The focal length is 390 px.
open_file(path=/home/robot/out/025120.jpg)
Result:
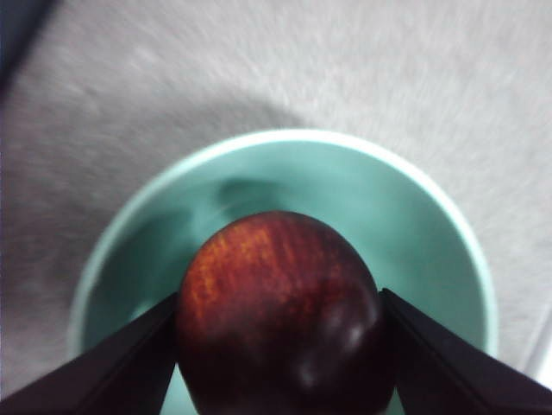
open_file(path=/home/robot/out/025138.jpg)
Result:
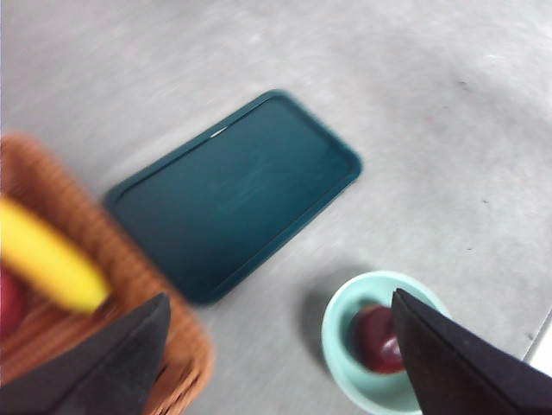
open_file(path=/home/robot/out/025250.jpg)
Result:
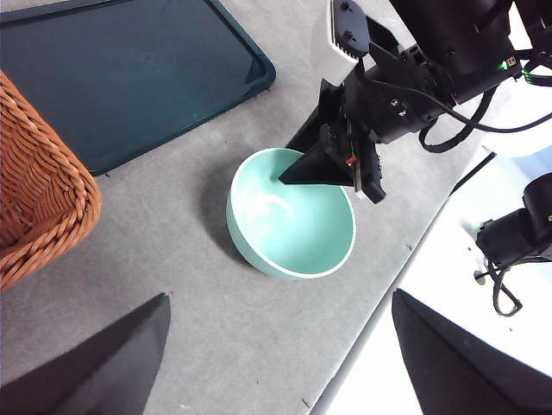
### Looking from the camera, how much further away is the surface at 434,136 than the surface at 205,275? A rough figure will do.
The difference in camera distance, the surface at 434,136 minus the surface at 205,275, is 260 mm.

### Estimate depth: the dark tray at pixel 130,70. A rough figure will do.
The dark tray at pixel 130,70 appears at a camera distance of 375 mm.

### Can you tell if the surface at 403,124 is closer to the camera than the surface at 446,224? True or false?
true

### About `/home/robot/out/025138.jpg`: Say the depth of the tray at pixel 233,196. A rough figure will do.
Seen from the camera, the tray at pixel 233,196 lies at a depth of 435 mm.

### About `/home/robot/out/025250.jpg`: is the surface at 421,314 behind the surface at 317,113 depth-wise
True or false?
false

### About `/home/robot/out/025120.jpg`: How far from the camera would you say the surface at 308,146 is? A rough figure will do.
The estimated depth of the surface at 308,146 from the camera is 120 mm.

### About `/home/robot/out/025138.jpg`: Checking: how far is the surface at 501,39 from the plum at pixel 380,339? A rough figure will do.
Straight-line distance, the surface at 501,39 to the plum at pixel 380,339: 562 mm.

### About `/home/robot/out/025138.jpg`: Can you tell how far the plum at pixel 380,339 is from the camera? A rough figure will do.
The plum at pixel 380,339 has a depth from the camera of 342 mm.

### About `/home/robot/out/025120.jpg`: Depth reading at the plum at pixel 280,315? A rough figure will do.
The camera is separated from the plum at pixel 280,315 by 89 mm.

